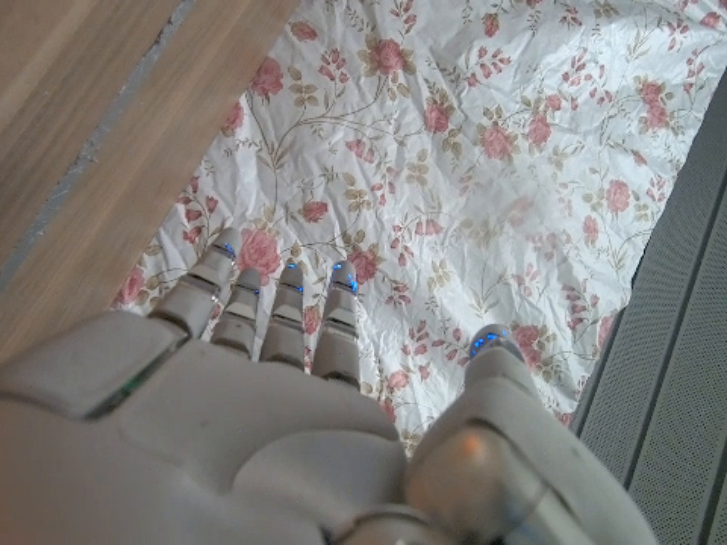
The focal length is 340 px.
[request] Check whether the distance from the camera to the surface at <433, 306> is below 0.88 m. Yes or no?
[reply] Yes.
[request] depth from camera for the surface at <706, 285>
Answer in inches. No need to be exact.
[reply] 53 in.
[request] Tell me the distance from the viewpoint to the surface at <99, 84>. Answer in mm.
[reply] 208 mm.
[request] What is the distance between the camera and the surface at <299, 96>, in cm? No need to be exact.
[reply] 55 cm.
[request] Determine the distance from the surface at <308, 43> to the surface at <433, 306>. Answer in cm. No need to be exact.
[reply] 46 cm.
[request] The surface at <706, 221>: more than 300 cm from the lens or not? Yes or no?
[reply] No.
